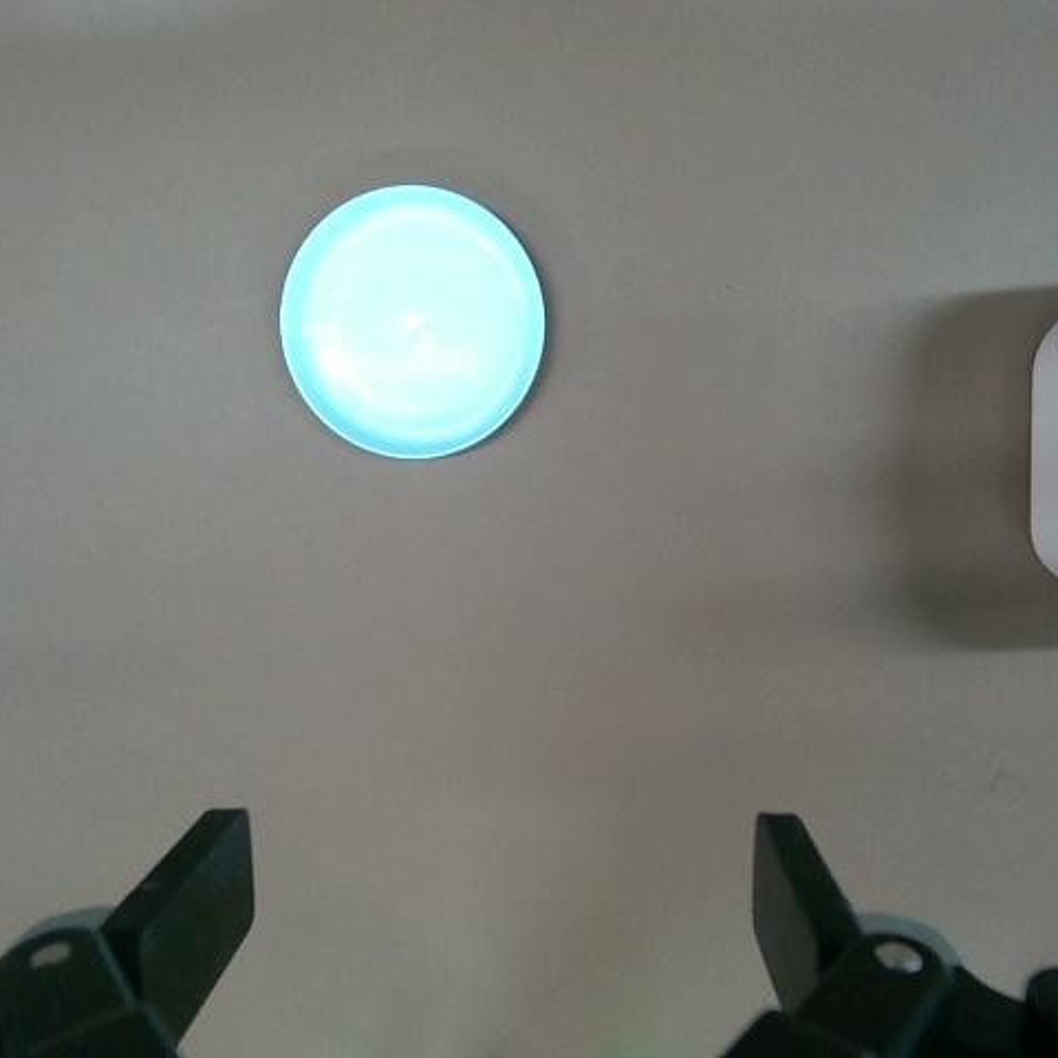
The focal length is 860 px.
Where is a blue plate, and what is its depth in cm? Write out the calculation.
Pixel: (413, 298)
Edge pixels: (412, 186), (412, 457)
Size in pixels = 457 − 186 = 271 px
Actual size ≈ 18.5 cm
Depth = focal length × actual size / size in pixels = 860 × 18.5 / 271 = 58.7 cm
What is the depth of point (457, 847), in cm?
67.0
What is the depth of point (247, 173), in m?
0.599
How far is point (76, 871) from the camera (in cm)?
68.7
